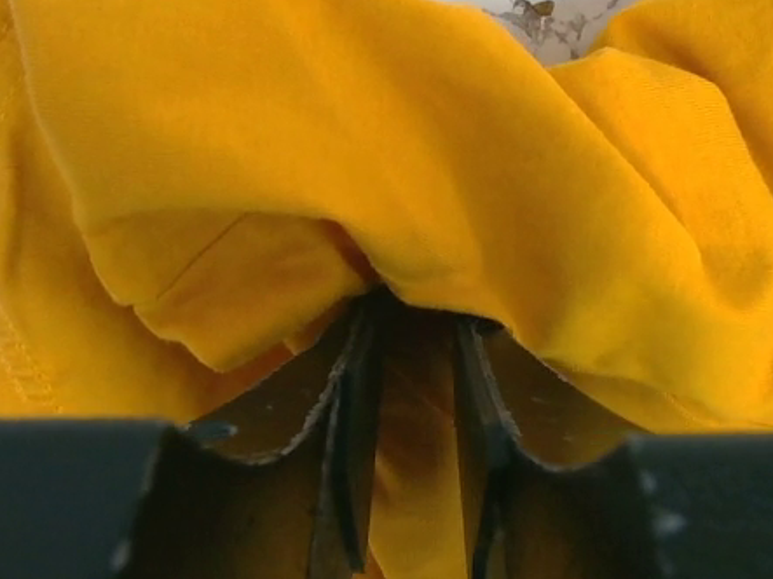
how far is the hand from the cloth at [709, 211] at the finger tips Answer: Approx. 6.3 centimetres
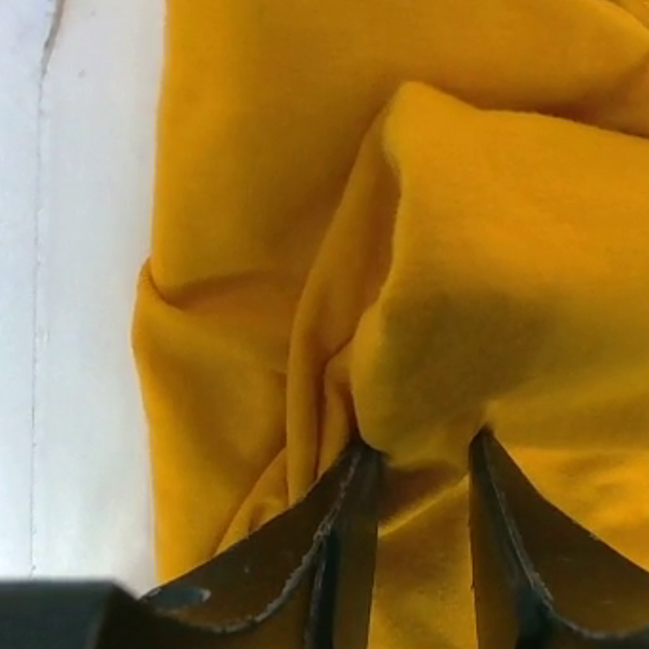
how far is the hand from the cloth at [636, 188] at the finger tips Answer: Approx. 6.5 centimetres
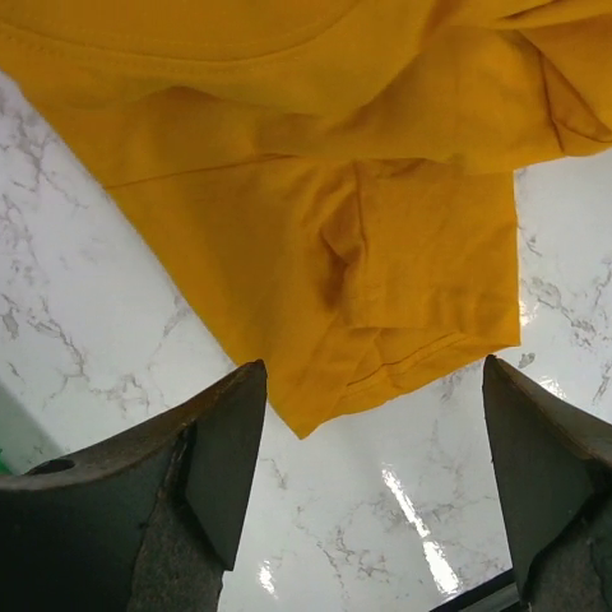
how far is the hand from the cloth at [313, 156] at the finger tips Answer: Approx. 9.8 centimetres
